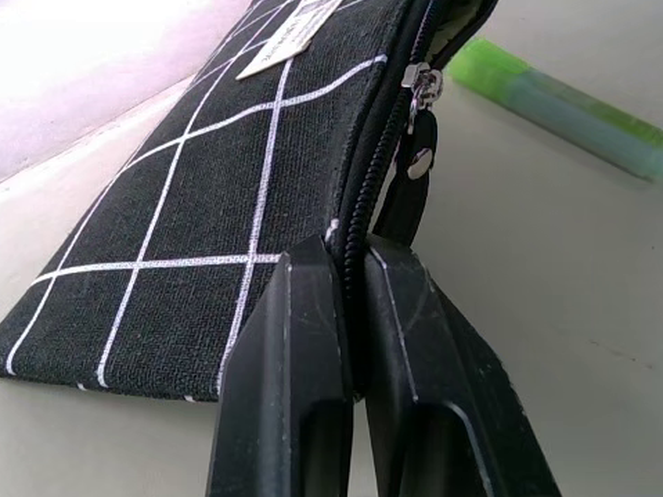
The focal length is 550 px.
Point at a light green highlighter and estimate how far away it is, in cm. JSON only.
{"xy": [568, 112], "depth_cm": 25.8}
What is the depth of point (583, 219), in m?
0.223
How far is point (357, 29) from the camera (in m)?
0.144
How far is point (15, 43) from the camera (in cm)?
28.1
